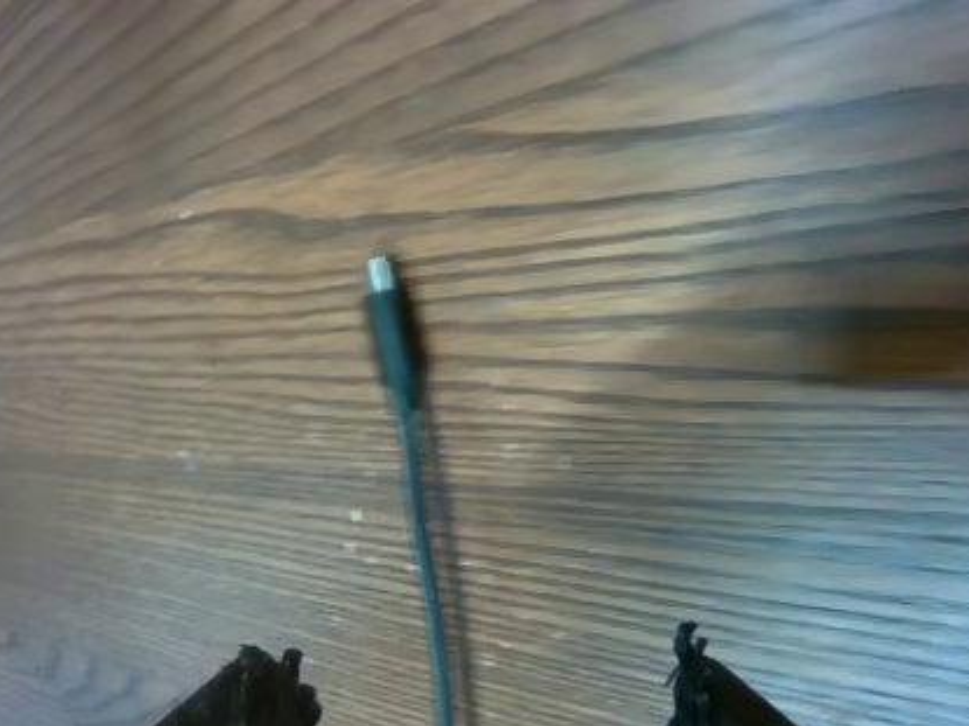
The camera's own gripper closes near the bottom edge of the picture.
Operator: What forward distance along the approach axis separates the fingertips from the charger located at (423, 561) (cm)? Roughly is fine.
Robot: approx. 8cm
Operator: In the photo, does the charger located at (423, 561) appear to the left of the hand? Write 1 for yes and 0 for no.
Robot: 1
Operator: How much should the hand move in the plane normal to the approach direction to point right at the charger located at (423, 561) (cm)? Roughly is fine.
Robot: 2cm left and 4cm down
